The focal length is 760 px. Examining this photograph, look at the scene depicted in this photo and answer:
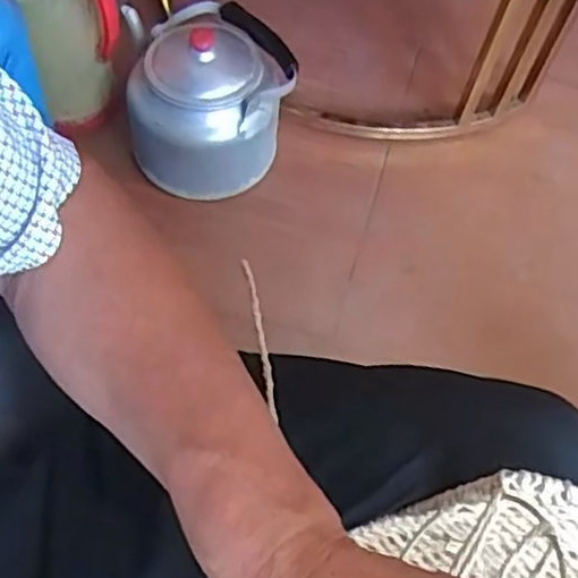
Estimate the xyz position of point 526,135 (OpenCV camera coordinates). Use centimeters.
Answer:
(37.4, -24.2, 121.0)

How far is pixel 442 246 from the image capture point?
109.4 centimetres

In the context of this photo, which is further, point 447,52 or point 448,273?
point 447,52

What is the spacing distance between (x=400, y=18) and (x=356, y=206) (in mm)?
479

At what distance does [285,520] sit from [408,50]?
3.827 ft

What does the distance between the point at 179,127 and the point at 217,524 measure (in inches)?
29.45

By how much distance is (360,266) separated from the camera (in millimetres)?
1069

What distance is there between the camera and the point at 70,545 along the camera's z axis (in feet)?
1.423

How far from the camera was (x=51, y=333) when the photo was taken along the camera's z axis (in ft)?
1.239

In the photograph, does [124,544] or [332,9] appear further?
[332,9]

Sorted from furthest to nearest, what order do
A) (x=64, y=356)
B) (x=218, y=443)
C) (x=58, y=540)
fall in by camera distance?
1. (x=58, y=540)
2. (x=64, y=356)
3. (x=218, y=443)

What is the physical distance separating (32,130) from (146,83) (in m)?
0.647

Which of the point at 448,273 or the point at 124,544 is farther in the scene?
the point at 448,273

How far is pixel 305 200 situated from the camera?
3.600 ft

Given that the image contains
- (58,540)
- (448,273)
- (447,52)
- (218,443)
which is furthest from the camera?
(447,52)

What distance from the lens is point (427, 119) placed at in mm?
1180

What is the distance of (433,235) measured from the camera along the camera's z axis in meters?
1.102

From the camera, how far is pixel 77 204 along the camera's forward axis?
14.90 inches

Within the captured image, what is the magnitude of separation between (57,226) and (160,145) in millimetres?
679

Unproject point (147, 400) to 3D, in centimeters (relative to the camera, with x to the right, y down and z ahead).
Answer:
(-6.2, 4.9, 33.4)

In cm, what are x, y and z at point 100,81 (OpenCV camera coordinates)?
(-26.2, -28.9, 104.5)

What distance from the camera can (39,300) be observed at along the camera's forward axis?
38.0cm

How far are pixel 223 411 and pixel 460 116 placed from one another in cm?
94.9
